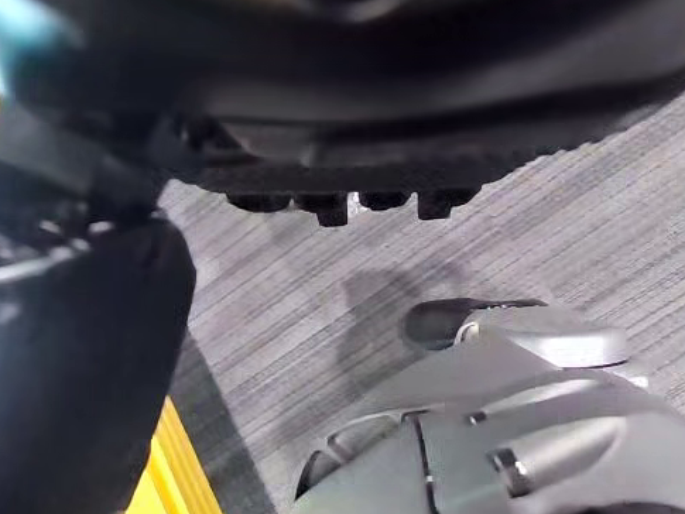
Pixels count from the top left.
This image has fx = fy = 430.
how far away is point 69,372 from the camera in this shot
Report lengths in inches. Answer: 1.7 inches
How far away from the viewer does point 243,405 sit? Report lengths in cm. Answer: 62.9 centimeters
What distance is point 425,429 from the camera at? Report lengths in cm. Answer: 11.0 centimeters
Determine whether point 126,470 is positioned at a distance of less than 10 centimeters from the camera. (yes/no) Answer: yes
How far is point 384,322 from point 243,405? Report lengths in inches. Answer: 9.8 inches
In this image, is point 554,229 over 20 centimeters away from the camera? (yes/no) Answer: yes
